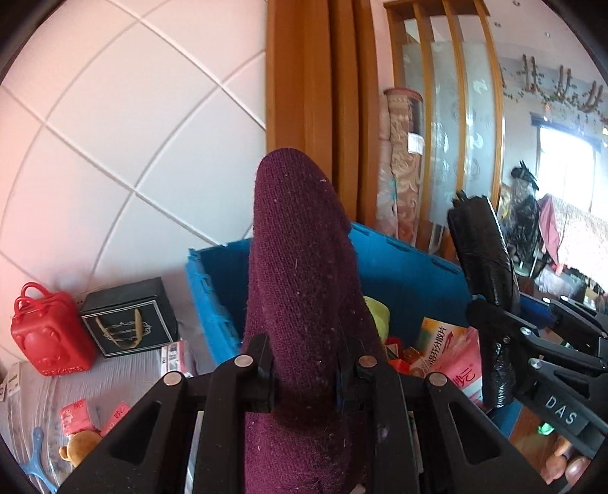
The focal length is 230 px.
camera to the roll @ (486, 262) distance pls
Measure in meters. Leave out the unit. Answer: 0.125
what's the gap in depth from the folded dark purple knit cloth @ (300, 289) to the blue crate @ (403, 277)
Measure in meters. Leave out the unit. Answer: 0.360
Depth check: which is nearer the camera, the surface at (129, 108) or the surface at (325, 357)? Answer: surface at (325, 357)
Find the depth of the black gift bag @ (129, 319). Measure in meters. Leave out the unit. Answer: 0.467
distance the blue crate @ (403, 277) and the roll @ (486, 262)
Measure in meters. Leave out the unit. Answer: 0.328
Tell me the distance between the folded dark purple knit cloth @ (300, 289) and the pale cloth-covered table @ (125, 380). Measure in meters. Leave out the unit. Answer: 0.655
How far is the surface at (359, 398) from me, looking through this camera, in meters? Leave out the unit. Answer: 0.064
